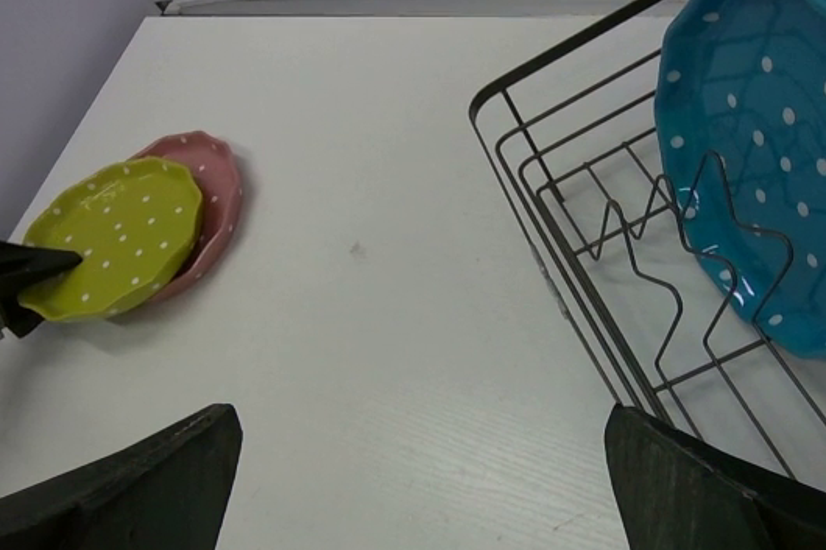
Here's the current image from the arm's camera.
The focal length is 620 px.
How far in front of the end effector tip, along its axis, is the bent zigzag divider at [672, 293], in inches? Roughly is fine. about 8 in
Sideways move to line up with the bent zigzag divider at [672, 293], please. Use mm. right by 165 mm
